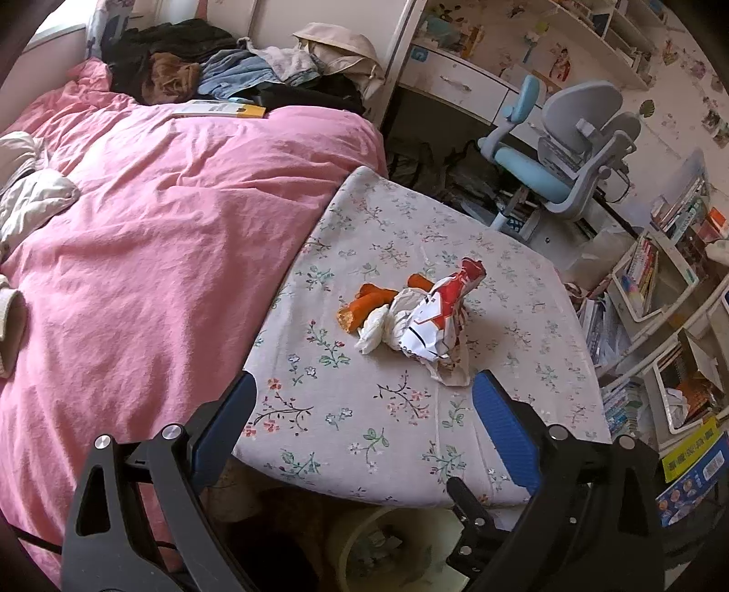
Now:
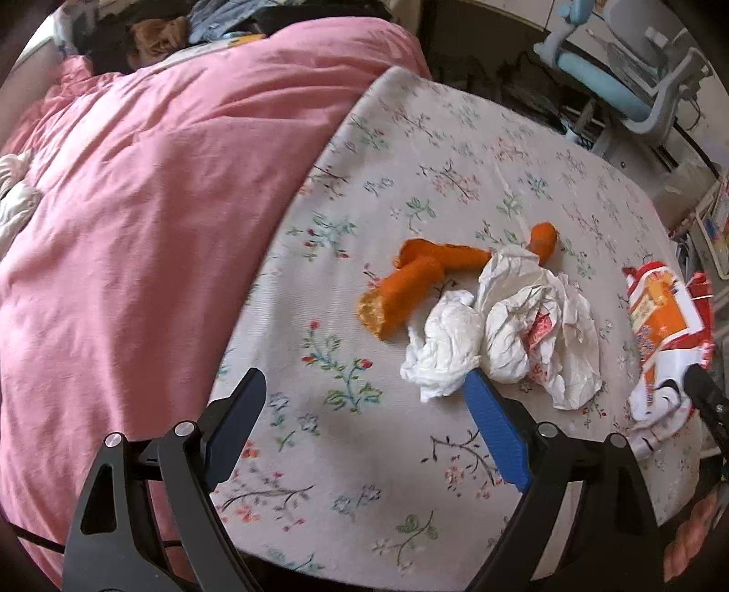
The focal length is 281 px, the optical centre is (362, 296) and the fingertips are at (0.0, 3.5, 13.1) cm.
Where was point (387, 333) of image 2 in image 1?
[352, 330]
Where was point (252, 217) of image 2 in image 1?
[277, 260]
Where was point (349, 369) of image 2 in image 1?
[332, 346]
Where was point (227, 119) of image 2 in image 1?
[258, 192]
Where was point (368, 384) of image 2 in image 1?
[342, 354]
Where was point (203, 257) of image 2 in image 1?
[250, 276]
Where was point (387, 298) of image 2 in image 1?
[353, 311]
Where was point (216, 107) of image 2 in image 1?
[248, 179]
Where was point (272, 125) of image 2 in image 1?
[286, 203]
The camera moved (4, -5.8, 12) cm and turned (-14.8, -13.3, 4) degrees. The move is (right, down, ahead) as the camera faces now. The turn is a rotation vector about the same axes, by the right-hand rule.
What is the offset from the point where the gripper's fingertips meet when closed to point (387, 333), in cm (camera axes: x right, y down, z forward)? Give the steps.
Same point in image 1: (352, 330)
Lens distortion: small
Corrected for the turn = (352, 330) rotated by (14.8, 13.3, -4) degrees = (418, 255)
Parallax in y = 255 - 333 = -78 px
Pixels from centre = 255 - 296 = -41 px
Depth = (focal length · move down - pixels from centre · move ahead) / parallax = (281 · (-5.8) - (-41) · 12) / (-78) = (-1629.8 - (-492)) / (-78) = -1137.8 / (-78) = 14.6 cm
Right of the camera = (x - centre x) · depth / focal length = (387 - 362) · 14.6 / 281 = 1.3 cm
Down from the camera = (y - centre y) · depth / focal length = (333 - 296) · 14.6 / 281 = 1.9 cm
Offset = (right, down, depth) - fingertips = (1.3, 1.9, 14.6) - (0.0, 3.5, 13.1) = (1.3, -1.6, 1.5) cm
Between the fingers? no
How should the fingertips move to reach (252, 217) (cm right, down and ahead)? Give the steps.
Same point in image 1: (277, 260)
Lens distortion: small
Corrected for the turn = (277, 260) rotated by (14.8, 13.3, -4) degrees = (337, 189)
Parallax in x = 337 - 252 = 85 px
Pixels from centre = 337 - 362 = -25 px
Depth = (focal length · move right - pixels from centre · move ahead) / parallax = (281 · 4 - (-25) · 12) / 85 = (1124 - (-300)) / 85 = 1424 / 85 = 16.8 cm
Right of the camera ≈ -7.1 cm
Down from the camera ≈ -5.1 cm
Offset = (right, down, depth) - fingertips = (-7.1, -5.1, 16.8) - (0.0, 3.5, 13.1) = (-7.1, -8.6, 3.7) cm
Between the fingers? no
